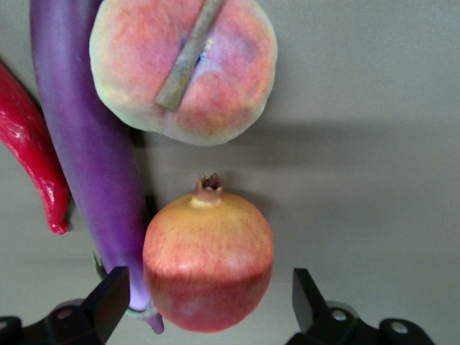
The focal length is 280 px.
Q: Of the red chili pepper and the red-yellow pomegranate located at column 208, row 246, which do my fingertips lie closer to?
A: red-yellow pomegranate
Q: Work out how much the end effector should move sideways and vertically to point at the peach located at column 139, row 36. I need it in m. No need to be exact.
A: left by 0.02; up by 0.12
